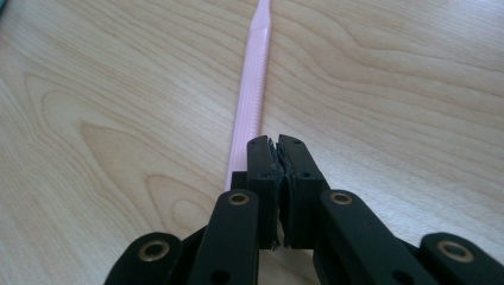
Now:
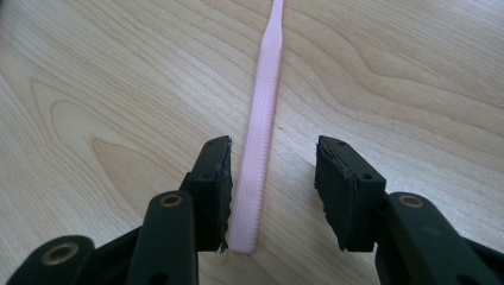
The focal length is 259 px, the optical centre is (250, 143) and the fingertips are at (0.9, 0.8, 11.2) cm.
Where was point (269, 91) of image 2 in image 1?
[258, 68]
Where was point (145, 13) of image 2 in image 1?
[140, 10]
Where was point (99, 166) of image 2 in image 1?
[86, 149]
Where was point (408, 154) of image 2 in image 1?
[403, 118]
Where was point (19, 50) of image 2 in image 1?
[17, 49]
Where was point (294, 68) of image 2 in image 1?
[283, 47]
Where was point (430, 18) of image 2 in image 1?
out of view
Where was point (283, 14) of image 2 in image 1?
[271, 2]
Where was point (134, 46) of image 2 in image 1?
[128, 39]
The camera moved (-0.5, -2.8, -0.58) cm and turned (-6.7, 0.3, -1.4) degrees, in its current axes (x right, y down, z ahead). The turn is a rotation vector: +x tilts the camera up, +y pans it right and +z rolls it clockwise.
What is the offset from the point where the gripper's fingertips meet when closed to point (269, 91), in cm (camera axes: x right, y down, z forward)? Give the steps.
Match in image 1: (258, 68)
Lens distortion: small
Corrected for the turn = (258, 68) rotated by (6.7, -0.3, 1.4) degrees = (259, 34)
Parallax in y = 34 - 91 = -57 px
Pixels from centre = 34 - 143 = -109 px
Depth = (focal length * move down - pixels from centre * move ahead) / parallax = (259 * (-2.8) - (-109) * (-0.58)) / (-57) = (-725.2 - 63.22) / (-57) = -788.42 / (-57) = 13.8 cm
Right of the camera = (x - centre x) * depth / focal length = (269 - 250) * 13.8 / 259 = 1.0 cm
Down from the camera = (y - centre y) * depth / focal length = (91 - 143) * 13.8 / 259 = -2.8 cm
From the fingertips = (right, down, depth) - fingertips = (1.0, -2.8, 13.8) - (0.9, 0.8, 11.2) = (0.1, -3.6, 2.6) cm
If I closed now, would that point be between the fingertips? no
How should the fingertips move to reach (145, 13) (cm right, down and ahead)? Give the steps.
Match in image 1: (140, 10)
Lens distortion: small
Corrected for the turn = (140, 10) rotated by (6.7, -0.3, 1.4) degrees = (134, -34)
Parallax in y = -34 - 13 = -47 px
Pixels from centre = -34 - 143 = -177 px
Depth = (focal length * move down - pixels from centre * move ahead) / parallax = (259 * (-2.8) - (-177) * (-0.58)) / (-47) = (-725.2 - 102.66) / (-47) = -827.86 / (-47) = 17.6 cm
Right of the camera = (x - centre x) * depth / focal length = (145 - 250) * 17.6 / 259 = -7.1 cm
Down from the camera = (y - centre y) * depth / focal length = (13 - 143) * 17.6 / 259 = -8.8 cm
From the fingertips = (right, down, depth) - fingertips = (-7.1, -8.8, 17.6) - (0.9, 0.8, 11.2) = (-8.0, -9.6, 6.4) cm
If I closed now, would that point be between the fingertips? no
